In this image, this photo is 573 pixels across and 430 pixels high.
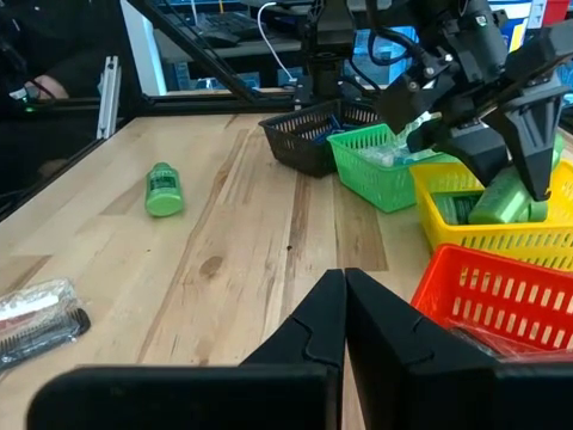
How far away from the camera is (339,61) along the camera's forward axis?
68.3 cm

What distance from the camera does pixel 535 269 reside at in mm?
230

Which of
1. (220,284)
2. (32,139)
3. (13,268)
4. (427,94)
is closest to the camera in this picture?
(427,94)

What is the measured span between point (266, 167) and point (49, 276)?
0.907ft

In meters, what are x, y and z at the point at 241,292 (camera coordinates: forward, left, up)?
(0.320, 0.036, -0.063)

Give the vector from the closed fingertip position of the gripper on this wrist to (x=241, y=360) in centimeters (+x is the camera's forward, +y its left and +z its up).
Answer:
(15.7, 4.8, -8.0)

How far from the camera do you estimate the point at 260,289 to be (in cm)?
32.1

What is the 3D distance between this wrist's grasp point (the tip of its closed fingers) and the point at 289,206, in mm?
326

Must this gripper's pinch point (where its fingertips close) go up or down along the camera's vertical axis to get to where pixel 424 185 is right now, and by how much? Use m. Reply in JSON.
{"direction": "up", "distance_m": 0.044}

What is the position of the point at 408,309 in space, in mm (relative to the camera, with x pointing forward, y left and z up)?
(75, -24, -19)

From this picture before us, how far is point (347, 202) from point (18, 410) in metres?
0.325

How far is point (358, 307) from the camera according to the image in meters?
0.081

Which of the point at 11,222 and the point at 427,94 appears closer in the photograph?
the point at 427,94

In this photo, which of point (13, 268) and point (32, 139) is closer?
point (13, 268)

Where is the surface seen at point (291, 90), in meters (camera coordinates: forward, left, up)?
(0.817, -0.013, 0.263)

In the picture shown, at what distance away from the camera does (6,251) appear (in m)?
0.397

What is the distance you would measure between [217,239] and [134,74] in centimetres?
50.7

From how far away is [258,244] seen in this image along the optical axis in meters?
0.375

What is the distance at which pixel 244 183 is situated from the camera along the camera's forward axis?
0.490 metres

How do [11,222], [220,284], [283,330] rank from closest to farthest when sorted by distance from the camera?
1. [283,330]
2. [220,284]
3. [11,222]

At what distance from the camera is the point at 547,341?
236mm

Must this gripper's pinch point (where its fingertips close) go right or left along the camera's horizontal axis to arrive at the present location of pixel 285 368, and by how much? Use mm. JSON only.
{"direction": "left", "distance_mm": 18}

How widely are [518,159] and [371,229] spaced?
146 mm

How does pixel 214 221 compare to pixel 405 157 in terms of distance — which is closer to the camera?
pixel 405 157

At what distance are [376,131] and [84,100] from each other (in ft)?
2.040

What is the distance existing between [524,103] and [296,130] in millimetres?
335

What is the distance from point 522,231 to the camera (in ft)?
0.881
